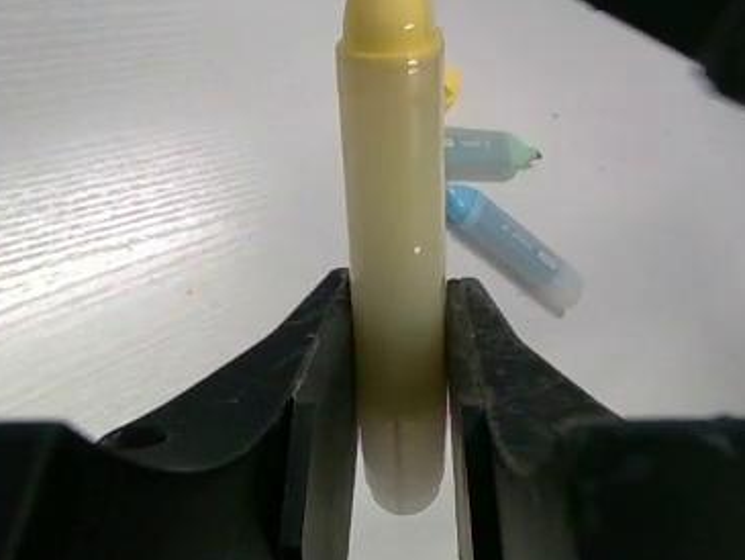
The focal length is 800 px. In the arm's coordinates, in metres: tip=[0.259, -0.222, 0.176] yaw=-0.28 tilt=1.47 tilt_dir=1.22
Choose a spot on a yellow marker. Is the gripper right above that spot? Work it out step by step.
Yellow marker: pixel (390, 68)
Going straight down, the gripper lands at: (405, 288)
Error right in the picture ≈ -0.032 m
Error up in the picture ≈ 0.004 m
Picture right, in the arm's axes = (cos(yaw), sin(yaw)) = (cos(-0.28), sin(-0.28)) = (0.961, -0.276)
Picture up, in the arm's axes = (-sin(yaw), cos(yaw)) = (0.276, 0.961)
Move = error right * picture right + error up * picture up = -0.032 * (0.961, -0.276) + 0.004 * (0.276, 0.961) = (-0.030, 0.013) m
New position = tip + move = (0.259, -0.222) + (-0.030, 0.013) = (0.229, -0.209) m
Length of the move = sqrt((-0.030)^2 + 0.013^2) = 0.033 m
Lined up (within 0.02 m)? 0.033 >= 0.02, so no
